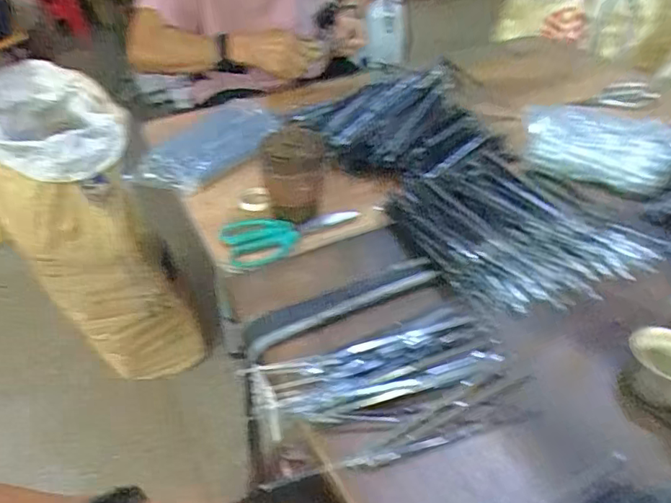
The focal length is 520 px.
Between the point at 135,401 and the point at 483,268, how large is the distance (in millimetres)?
959

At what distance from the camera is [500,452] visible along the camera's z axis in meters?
0.451

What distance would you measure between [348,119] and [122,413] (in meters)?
0.864

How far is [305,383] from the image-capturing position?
1.591 ft

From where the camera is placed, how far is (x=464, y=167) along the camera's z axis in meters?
0.769

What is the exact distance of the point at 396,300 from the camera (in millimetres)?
585

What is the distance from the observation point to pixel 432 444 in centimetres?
45.1

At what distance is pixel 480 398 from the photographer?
48.7 centimetres

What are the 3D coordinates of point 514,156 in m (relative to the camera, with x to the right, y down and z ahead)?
(0.279, -0.148, 0.838)

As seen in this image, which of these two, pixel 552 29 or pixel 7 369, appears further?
pixel 552 29

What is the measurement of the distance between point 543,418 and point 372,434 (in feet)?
0.516

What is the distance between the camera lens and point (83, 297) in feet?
3.366

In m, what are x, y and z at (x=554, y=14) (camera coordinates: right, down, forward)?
(0.613, -0.664, 1.525)

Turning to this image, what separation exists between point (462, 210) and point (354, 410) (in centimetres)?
28.8

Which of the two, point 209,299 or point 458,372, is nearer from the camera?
point 458,372

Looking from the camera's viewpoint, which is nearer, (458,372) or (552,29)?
(458,372)

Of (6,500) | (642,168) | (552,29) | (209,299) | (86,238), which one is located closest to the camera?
(6,500)

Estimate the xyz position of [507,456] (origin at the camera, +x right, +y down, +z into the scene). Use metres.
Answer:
(0.147, 0.176, 0.447)

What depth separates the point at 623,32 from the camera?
1.512 metres

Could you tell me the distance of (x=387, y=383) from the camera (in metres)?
0.488

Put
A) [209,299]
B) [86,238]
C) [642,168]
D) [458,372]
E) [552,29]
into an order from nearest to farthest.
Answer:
[458,372] → [642,168] → [86,238] → [209,299] → [552,29]

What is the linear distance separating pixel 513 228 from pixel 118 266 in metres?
0.733

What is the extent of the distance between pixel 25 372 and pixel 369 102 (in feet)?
3.481
